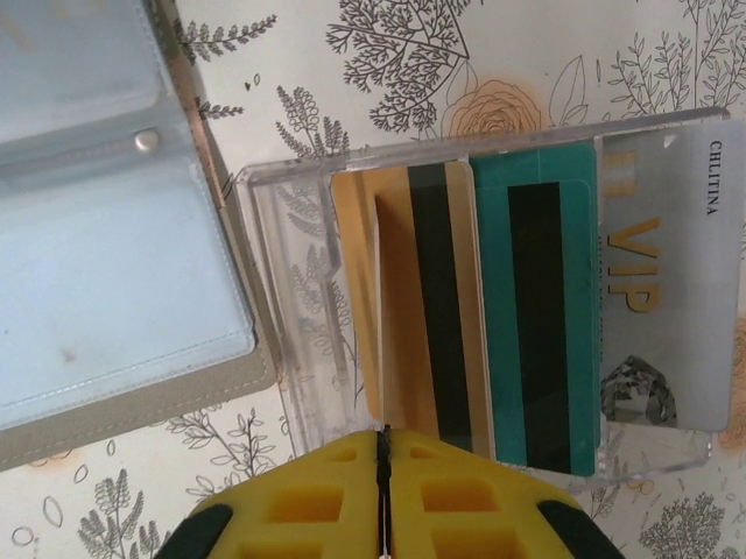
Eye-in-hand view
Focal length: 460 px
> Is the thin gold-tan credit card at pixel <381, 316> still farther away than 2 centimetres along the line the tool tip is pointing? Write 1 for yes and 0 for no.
1
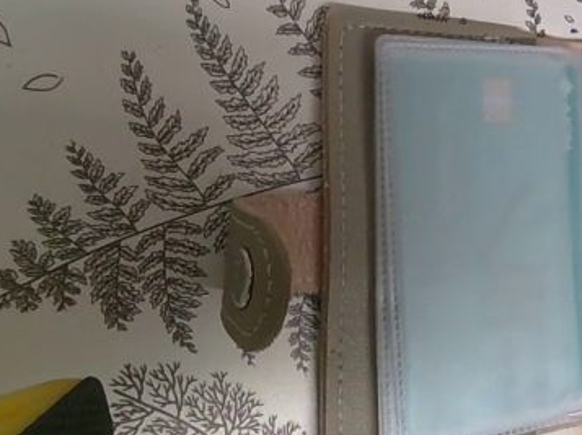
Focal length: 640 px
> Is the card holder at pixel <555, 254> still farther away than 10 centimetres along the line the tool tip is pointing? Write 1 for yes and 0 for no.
0
